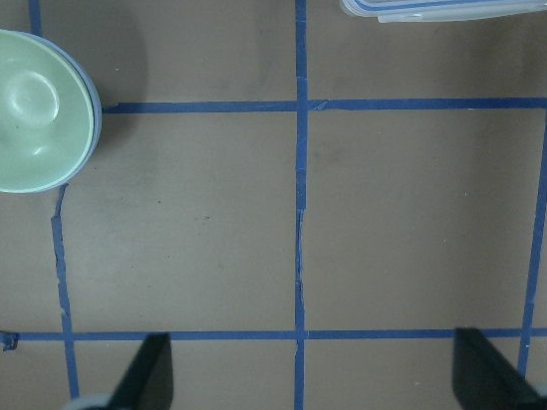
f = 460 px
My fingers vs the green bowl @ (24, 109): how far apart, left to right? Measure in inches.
9.8 inches left.
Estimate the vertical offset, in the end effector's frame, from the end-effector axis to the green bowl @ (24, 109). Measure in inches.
3.4 inches up.
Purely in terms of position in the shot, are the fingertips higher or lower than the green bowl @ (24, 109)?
Lower.
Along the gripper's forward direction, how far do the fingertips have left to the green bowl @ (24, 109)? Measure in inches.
11.2 inches.
